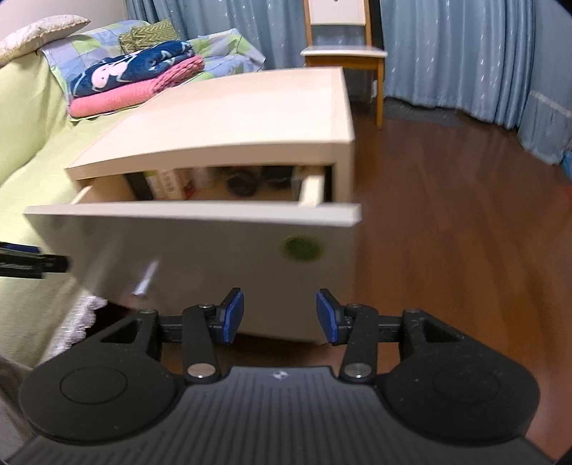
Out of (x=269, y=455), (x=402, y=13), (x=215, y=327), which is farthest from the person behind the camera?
(x=402, y=13)

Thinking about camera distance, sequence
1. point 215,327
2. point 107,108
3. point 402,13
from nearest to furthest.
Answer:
point 215,327 < point 107,108 < point 402,13

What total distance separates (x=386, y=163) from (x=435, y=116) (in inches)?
30.71

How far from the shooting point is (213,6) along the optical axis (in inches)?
43.01

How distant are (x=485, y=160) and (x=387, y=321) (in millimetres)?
1462

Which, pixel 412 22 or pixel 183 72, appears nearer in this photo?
pixel 183 72

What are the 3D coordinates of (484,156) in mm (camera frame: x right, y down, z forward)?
(1051, -394, 1104)

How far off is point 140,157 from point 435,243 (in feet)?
2.71

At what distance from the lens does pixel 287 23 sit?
117.3cm

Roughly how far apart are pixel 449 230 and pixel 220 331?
0.92 metres

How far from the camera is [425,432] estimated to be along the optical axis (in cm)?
3.4

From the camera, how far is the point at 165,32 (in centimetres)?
100.8

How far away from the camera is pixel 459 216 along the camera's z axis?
838mm

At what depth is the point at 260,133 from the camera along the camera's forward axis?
0.25m

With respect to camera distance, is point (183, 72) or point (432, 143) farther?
point (432, 143)

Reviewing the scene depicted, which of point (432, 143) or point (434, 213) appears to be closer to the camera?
point (434, 213)

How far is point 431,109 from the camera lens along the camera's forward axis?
4.877ft

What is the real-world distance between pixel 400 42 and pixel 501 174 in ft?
3.05

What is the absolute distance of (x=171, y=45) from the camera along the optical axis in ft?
2.36

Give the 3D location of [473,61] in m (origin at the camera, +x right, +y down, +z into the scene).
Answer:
(1.186, -1.072, 1.141)

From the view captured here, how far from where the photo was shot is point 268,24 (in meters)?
1.20

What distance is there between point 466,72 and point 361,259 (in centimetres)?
150.7

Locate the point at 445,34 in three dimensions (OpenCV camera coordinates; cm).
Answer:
(95.4, -117.5, 107.3)
